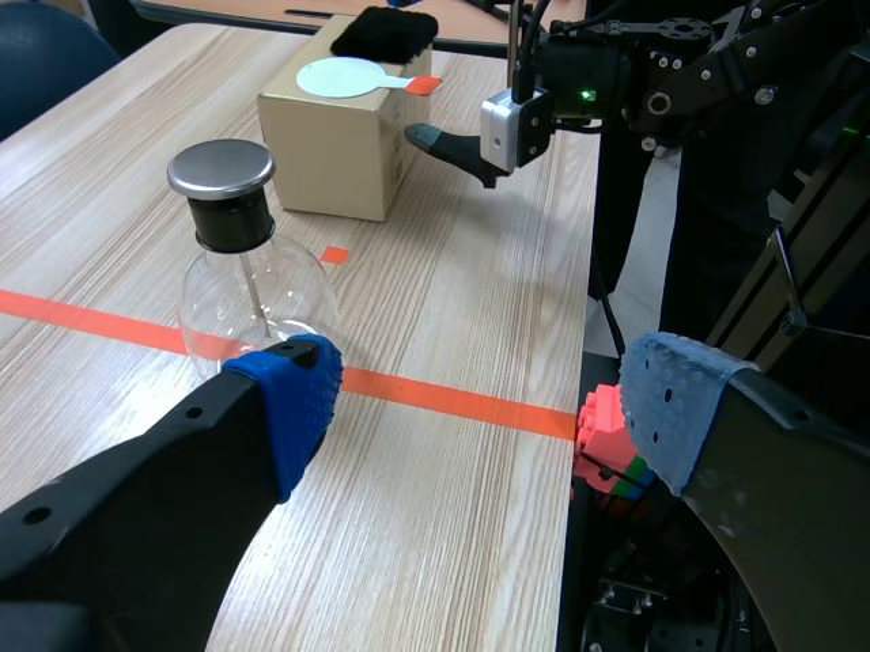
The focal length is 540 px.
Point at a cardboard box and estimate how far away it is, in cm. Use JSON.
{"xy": [343, 152], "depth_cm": 42.3}
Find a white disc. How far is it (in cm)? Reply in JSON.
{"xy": [343, 75], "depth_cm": 41.9}
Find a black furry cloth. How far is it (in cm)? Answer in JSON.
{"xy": [385, 34], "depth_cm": 45.1}
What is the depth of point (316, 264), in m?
0.33
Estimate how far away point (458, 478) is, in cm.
31.7
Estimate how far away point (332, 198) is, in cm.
45.8
